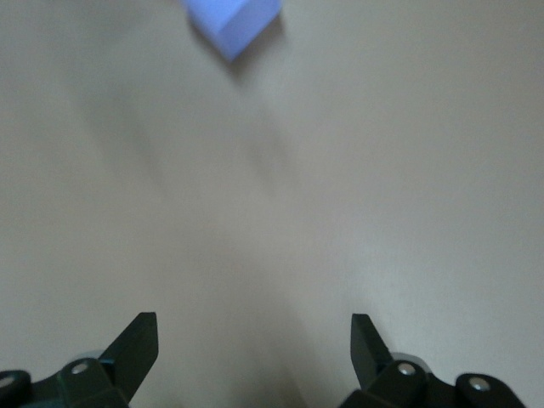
<question>gripper to the light blue block at (229, 23) move?? left right up down fwd back</question>
<answer>22 millimetres left, 187 millimetres up and 86 millimetres forward from the fingertips.</answer>
